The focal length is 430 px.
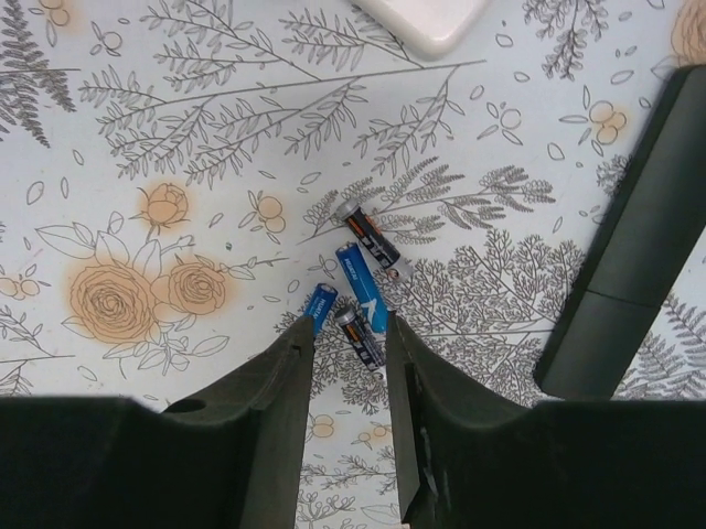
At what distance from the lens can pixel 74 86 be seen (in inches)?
6.62

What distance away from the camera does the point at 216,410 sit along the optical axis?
0.070 m

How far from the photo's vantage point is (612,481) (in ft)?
0.100

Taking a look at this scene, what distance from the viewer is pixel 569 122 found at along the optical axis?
0.175 m

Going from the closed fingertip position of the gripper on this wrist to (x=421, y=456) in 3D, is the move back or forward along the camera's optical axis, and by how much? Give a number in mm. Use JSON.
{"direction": "back", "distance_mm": 78}

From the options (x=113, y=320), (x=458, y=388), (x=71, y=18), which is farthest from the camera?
(x=113, y=320)

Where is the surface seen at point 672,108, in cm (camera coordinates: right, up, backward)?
(12.3, 6.2, -16.5)

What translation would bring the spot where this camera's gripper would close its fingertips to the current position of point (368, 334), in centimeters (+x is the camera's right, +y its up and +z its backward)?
(0.9, -1.1, -5.3)

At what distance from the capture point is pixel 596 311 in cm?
19.4

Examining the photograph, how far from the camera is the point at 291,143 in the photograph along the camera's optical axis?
0.177 m

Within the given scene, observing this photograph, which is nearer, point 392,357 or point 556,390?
point 392,357

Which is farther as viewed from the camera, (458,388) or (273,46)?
(273,46)

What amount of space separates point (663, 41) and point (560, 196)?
2.64 inches

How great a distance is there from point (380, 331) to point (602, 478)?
0.168 metres

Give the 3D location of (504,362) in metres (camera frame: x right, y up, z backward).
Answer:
(0.075, -0.046, -0.215)

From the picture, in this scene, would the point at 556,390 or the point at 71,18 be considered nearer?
the point at 71,18

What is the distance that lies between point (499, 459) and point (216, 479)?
1.33 inches

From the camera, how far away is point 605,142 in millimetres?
178

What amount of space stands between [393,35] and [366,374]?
15.1cm

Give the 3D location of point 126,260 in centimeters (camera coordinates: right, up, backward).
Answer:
(-10.2, 0.4, -19.4)

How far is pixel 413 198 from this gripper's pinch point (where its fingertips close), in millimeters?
67

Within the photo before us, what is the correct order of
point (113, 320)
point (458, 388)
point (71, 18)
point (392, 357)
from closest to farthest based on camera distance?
point (458, 388) < point (392, 357) < point (71, 18) < point (113, 320)

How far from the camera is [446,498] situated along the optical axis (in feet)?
0.202

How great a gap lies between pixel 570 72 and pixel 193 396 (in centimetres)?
17.7

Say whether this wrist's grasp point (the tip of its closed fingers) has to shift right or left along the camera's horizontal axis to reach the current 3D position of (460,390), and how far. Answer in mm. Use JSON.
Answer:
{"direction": "right", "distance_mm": 22}

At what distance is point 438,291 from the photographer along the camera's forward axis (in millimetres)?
201

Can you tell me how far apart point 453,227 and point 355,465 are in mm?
141
